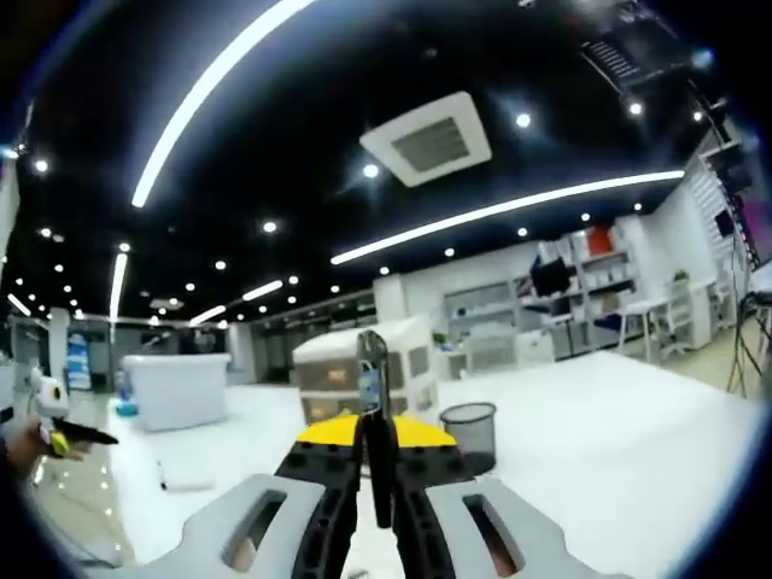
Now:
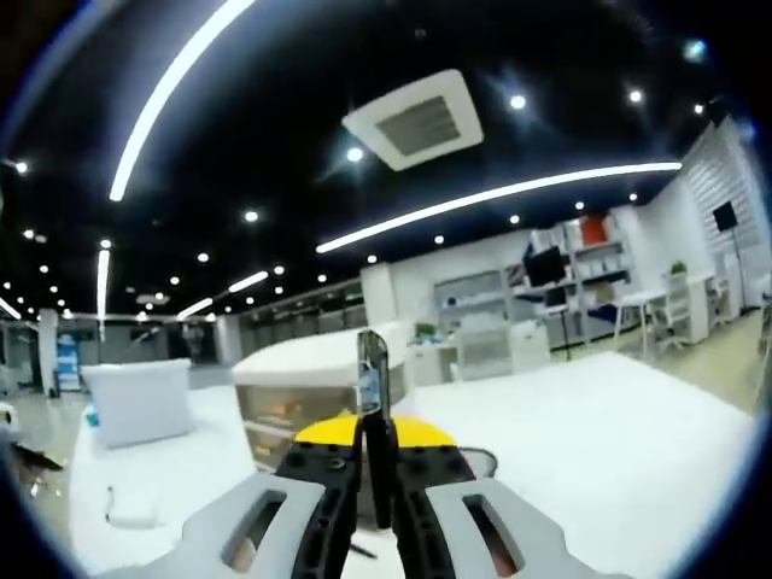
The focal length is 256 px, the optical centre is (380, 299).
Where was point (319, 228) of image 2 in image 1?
[333, 240]
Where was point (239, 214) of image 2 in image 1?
[257, 224]
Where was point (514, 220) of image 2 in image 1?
[522, 232]
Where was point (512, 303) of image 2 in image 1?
[519, 313]
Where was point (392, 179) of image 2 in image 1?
[405, 194]
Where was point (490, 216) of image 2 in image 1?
[499, 229]
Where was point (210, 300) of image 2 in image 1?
[223, 308]
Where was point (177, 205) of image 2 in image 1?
[197, 214]
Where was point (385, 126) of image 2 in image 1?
[400, 144]
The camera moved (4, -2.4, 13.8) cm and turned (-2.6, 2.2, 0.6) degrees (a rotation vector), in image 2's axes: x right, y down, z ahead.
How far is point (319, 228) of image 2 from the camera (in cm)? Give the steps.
Match in image 1: (333, 240)
Lens distortion: small
Corrected for the turn = (333, 240) rotated by (2.6, -2.2, -0.6) degrees = (321, 228)
Shift in x = 321 - 319 = 2 px, too small to triangulate
Estimated depth: about 371.3 cm
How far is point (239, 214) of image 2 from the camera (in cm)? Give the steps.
Match in image 1: (257, 224)
Lens distortion: too large to triangulate
Estimated depth: about 285.5 cm
